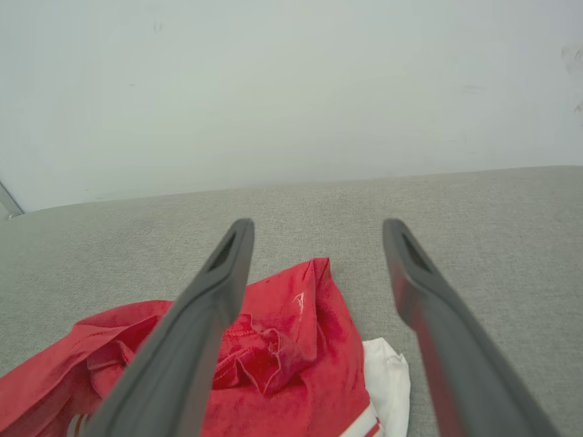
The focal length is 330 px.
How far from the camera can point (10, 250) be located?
517 millimetres

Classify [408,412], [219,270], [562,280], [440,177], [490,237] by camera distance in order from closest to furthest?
[219,270]
[408,412]
[562,280]
[490,237]
[440,177]

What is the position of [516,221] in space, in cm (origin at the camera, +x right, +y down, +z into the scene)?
(24.3, 0.4, 33.2)

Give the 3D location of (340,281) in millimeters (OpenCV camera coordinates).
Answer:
(46, 60, 308)

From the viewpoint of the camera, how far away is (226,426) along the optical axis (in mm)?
199

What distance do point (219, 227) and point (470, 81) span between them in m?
0.490

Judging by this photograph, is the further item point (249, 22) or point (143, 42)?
point (143, 42)

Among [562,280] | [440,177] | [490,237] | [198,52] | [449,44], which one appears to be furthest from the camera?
[198,52]

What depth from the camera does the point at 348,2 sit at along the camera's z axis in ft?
1.680

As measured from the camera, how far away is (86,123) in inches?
29.55

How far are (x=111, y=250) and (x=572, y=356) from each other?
0.497 metres

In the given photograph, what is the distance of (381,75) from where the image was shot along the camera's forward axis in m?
0.563

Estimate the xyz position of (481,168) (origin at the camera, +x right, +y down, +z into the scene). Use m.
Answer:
(0.380, -0.100, 0.618)

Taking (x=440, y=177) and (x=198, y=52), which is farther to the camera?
(x=198, y=52)

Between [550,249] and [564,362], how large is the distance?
0.399 ft

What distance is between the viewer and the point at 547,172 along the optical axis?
1.346 ft

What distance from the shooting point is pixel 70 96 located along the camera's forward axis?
2.353 ft

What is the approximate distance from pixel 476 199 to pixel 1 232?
2.548 feet

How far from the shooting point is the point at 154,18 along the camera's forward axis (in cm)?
58.9

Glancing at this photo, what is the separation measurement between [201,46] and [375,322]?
57.7 cm

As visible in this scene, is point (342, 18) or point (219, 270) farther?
point (342, 18)

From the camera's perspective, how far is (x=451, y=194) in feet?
1.310

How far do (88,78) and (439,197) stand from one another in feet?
2.385
